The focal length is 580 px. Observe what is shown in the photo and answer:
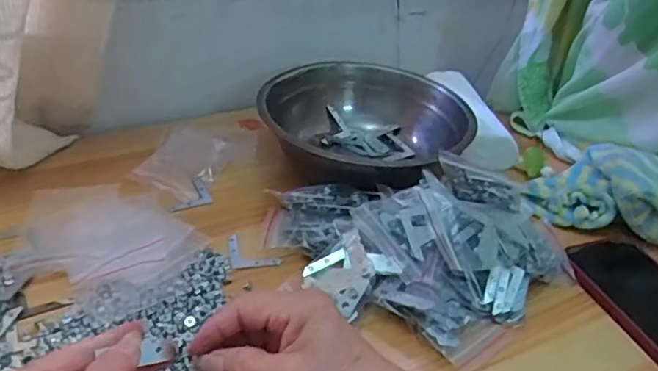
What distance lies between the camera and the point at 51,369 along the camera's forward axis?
28.8cm

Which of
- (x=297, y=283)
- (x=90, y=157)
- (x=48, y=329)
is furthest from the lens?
(x=90, y=157)

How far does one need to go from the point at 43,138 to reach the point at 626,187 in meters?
0.561

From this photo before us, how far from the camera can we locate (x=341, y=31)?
725 millimetres

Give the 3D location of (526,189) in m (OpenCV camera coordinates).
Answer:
(0.196, 0.004, 0.575)

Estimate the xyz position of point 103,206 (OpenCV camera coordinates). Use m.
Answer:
(-0.192, 0.018, 0.495)

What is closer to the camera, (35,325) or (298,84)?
(35,325)

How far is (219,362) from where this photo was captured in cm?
31.8

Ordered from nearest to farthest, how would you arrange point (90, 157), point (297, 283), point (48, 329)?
point (48, 329) → point (297, 283) → point (90, 157)

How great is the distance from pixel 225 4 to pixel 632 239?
19.03 inches

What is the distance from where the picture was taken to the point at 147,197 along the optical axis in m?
0.512

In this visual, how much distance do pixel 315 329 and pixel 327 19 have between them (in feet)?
1.605

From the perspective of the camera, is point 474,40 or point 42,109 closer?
point 42,109

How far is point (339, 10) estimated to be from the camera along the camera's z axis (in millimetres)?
712

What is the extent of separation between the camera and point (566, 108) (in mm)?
658

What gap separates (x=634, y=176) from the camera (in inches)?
20.55

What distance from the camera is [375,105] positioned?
681 mm

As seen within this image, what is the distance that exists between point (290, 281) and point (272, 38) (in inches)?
13.82

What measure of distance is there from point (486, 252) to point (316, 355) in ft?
0.641

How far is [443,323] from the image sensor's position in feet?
1.363

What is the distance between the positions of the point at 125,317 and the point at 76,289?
0.050 meters

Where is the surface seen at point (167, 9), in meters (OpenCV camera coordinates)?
(-0.171, -0.187, 0.615)

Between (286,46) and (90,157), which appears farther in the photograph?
(286,46)
